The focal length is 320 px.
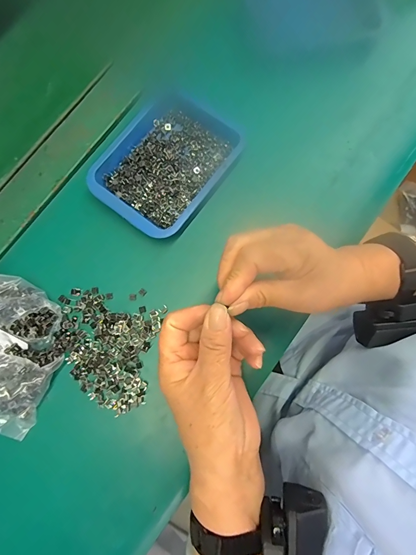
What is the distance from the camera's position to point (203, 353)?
8.65 inches

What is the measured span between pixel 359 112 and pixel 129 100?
26.9 centimetres

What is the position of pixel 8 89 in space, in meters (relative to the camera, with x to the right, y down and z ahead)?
(-0.242, -0.228, 0.385)

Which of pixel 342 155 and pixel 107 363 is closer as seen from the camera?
pixel 107 363

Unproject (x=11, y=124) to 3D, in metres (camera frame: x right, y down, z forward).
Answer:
(-0.236, -0.184, 0.382)

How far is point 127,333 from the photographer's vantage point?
0.32 m

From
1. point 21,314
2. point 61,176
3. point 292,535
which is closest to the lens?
point 292,535

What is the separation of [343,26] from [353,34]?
1.6 centimetres

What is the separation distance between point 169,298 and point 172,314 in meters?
0.11

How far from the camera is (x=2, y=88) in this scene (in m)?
0.39

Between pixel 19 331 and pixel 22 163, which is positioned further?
pixel 22 163

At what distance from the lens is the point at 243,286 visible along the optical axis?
222 millimetres

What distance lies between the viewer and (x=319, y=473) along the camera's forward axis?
0.791 ft

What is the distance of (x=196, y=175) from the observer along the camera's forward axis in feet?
1.15

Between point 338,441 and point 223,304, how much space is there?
0.14 m

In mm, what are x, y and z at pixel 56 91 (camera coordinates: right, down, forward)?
(-184, -226, 386)

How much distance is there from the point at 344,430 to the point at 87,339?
0.817 feet

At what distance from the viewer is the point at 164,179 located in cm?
34.9

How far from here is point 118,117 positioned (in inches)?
14.41

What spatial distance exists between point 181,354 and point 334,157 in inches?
11.24

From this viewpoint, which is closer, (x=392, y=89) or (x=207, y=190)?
(x=207, y=190)

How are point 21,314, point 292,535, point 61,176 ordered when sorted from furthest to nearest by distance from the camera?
point 61,176, point 21,314, point 292,535

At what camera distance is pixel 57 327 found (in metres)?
0.33
